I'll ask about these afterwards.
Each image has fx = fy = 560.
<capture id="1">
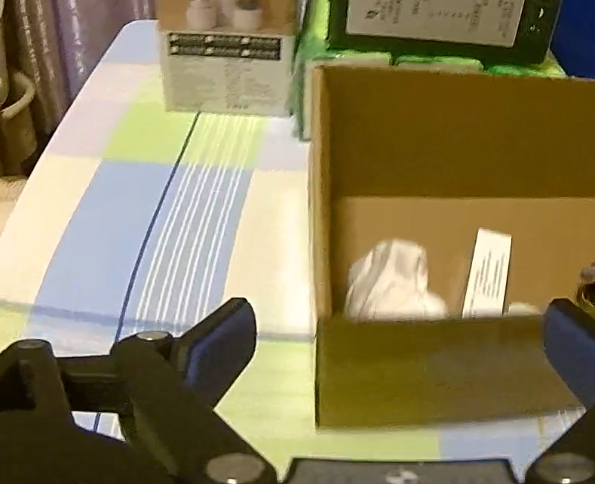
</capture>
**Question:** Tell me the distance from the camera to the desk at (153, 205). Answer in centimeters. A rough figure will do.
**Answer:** 47 centimetres

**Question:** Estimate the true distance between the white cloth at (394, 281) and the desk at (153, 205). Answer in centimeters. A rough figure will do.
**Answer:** 23 centimetres

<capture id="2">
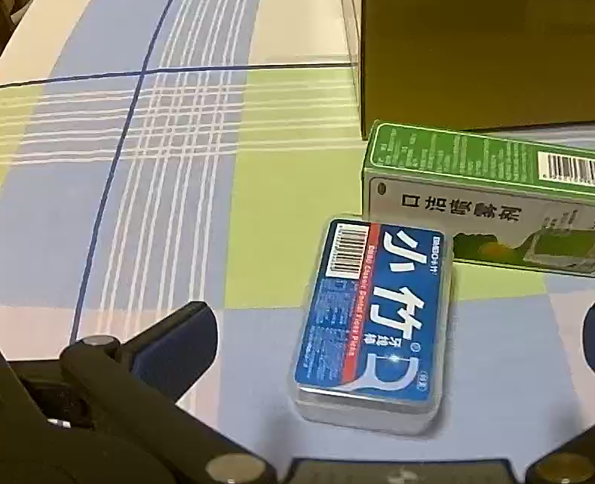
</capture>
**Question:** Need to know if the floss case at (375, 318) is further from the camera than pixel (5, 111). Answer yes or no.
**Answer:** No

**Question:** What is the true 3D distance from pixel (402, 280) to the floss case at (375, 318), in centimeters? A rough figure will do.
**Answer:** 2 centimetres

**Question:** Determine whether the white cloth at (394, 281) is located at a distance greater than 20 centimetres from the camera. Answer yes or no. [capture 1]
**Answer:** Yes

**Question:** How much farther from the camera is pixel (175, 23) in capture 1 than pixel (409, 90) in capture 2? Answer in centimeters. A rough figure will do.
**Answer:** 21 centimetres

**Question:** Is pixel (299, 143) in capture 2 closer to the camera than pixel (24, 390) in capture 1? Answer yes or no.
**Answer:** No

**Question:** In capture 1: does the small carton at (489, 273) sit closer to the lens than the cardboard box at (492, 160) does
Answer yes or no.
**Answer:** Yes

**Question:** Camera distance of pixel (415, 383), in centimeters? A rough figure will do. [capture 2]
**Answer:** 19 centimetres

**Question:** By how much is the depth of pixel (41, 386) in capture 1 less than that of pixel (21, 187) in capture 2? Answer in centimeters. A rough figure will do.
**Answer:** 22 centimetres

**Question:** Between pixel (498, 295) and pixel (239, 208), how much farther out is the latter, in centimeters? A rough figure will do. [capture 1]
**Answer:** 11 centimetres

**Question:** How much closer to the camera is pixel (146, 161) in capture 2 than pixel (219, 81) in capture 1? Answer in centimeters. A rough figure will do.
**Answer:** 22 centimetres

